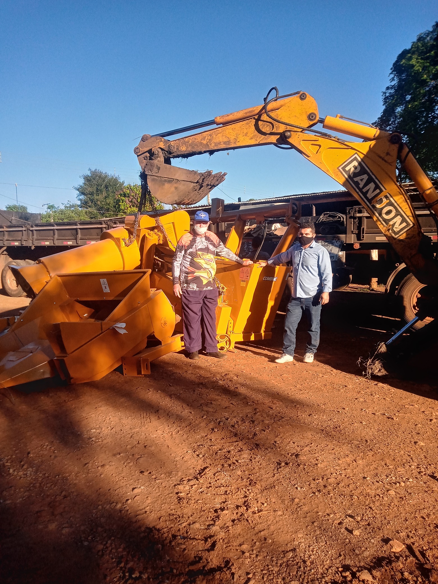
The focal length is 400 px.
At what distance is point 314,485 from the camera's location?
2488mm

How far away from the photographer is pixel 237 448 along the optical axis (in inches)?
115

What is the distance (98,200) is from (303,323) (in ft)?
135

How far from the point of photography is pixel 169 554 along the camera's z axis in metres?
1.93

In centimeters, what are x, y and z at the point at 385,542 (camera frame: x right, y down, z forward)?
(84, 127, 202)

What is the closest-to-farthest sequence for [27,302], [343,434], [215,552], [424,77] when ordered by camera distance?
[215,552] → [343,434] → [27,302] → [424,77]

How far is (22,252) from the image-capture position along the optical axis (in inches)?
584

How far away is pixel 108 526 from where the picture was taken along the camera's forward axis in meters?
2.11

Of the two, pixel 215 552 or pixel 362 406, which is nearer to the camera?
pixel 215 552

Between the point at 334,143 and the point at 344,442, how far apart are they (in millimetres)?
3705

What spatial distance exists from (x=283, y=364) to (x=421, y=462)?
2343mm

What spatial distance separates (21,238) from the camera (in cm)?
1403

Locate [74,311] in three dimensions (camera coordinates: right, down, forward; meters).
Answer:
(-1.71, 0.23, 4.71)

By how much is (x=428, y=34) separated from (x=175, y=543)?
65.3ft

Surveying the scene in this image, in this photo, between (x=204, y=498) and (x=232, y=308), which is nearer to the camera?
(x=204, y=498)

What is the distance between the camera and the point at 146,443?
2.97 m

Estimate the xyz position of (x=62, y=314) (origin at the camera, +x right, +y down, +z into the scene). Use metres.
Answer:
(-1.79, 0.26, 4.56)

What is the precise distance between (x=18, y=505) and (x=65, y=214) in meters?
45.0

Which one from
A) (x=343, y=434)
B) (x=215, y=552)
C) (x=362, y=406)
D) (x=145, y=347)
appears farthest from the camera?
(x=145, y=347)

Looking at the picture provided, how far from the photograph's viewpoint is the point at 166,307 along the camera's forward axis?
445cm

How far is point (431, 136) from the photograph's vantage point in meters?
14.2

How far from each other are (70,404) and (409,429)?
2979mm

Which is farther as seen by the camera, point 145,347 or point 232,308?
point 232,308
